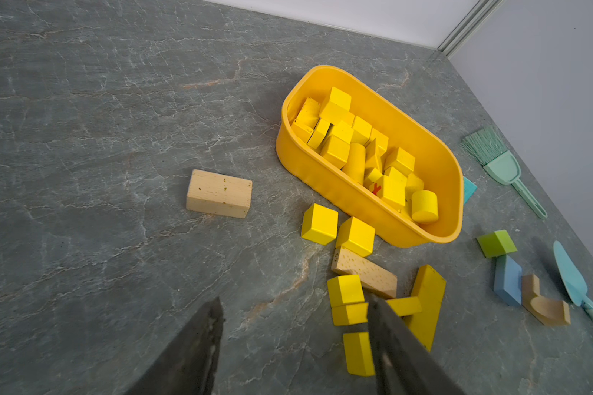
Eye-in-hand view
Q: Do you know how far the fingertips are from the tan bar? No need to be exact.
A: approximately 20 cm
